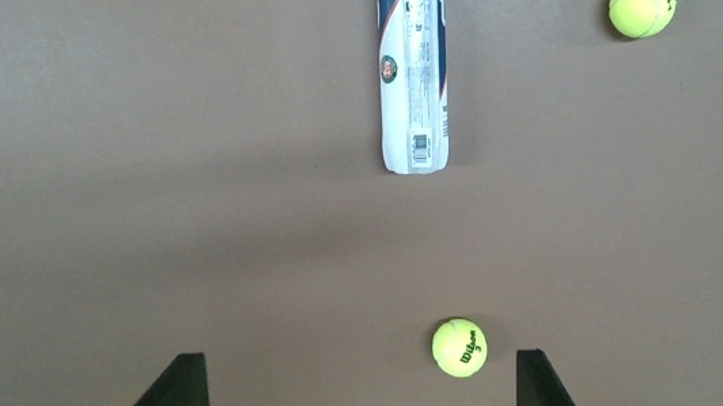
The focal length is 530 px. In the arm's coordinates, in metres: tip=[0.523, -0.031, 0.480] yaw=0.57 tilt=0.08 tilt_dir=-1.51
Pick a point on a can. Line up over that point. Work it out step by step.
Can: pixel (411, 2)
Spot straight below the gripper: (398, 151)
Offset right in the image: about 0.015 m
Offset up in the image: about 0.159 m
Image right, in the arm's axes = (cos(yaw), sin(yaw)) = (cos(0.57), sin(0.57)) = (0.842, 0.540)
Image up, in the arm's axes = (-sin(yaw), cos(yaw)) = (-0.540, 0.842)
Move = offset right * image right + offset up * image up = 0.015 * (0.842, 0.540) + 0.159 * (-0.540, 0.842) = (-0.073, 0.142) m
New position = tip + move = (0.523, -0.031) + (-0.073, 0.142) = (0.450, 0.111) m
Distance to move = sqrt((-0.073)^2 + 0.142^2) = 0.160 m
Lined up already (within 0.02 m)? 0.160 >= 0.02, so no
